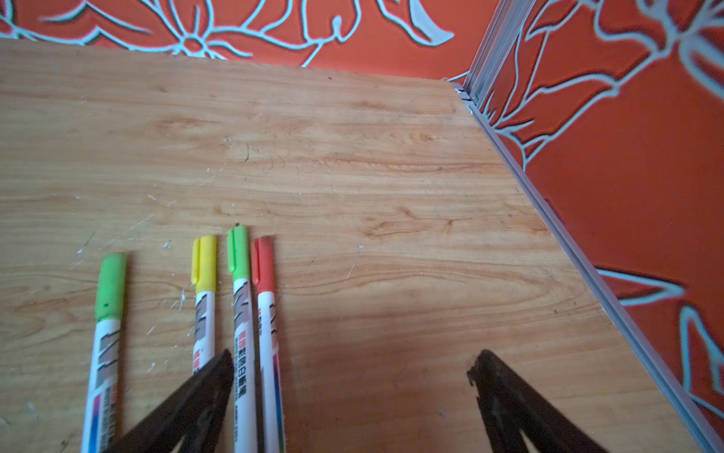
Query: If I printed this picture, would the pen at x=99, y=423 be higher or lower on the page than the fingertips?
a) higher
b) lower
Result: b)
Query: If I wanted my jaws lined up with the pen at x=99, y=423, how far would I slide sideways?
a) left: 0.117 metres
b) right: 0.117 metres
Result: a)
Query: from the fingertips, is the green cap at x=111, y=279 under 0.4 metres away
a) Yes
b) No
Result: a)
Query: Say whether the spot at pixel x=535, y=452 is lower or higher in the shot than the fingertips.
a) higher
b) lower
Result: b)
